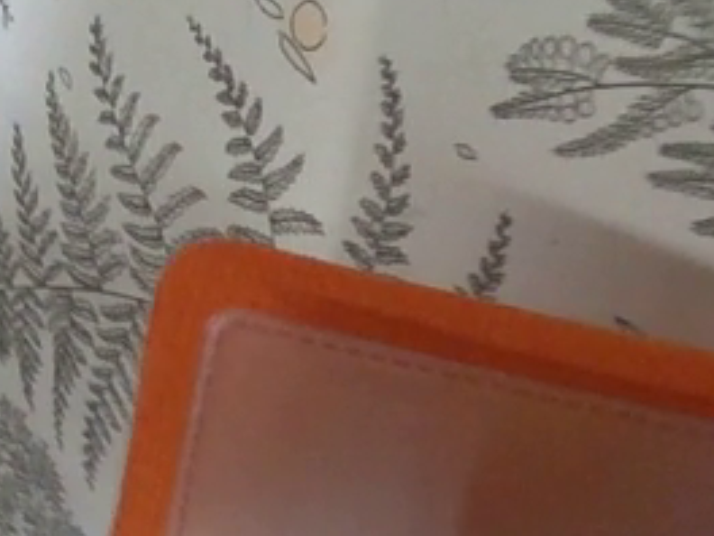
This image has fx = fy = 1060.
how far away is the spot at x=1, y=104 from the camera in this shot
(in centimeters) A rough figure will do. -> 22
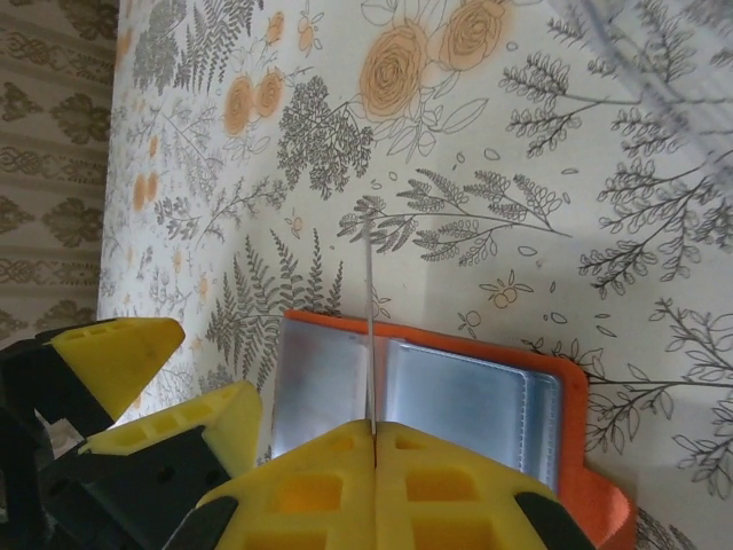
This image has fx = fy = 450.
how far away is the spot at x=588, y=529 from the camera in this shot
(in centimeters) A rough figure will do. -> 12
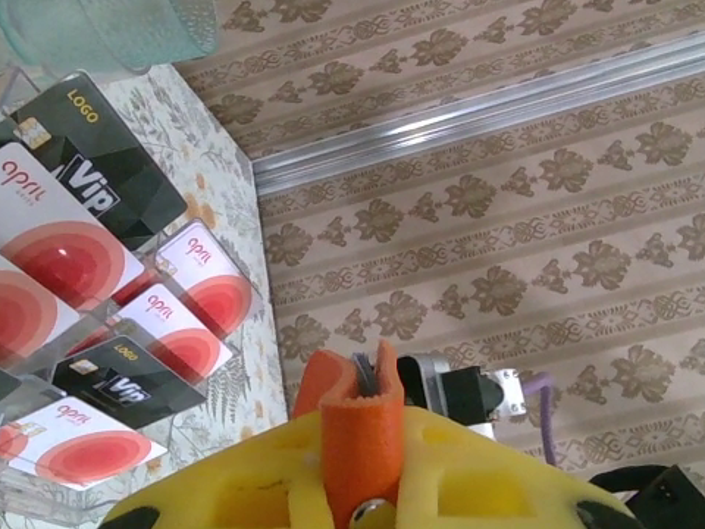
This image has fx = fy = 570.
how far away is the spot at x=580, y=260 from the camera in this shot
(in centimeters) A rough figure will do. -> 74
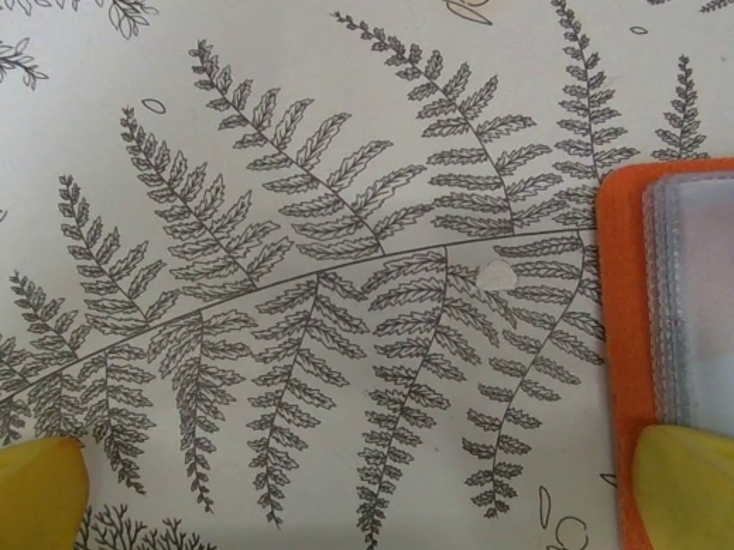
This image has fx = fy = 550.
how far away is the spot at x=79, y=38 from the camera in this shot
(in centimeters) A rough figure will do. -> 11
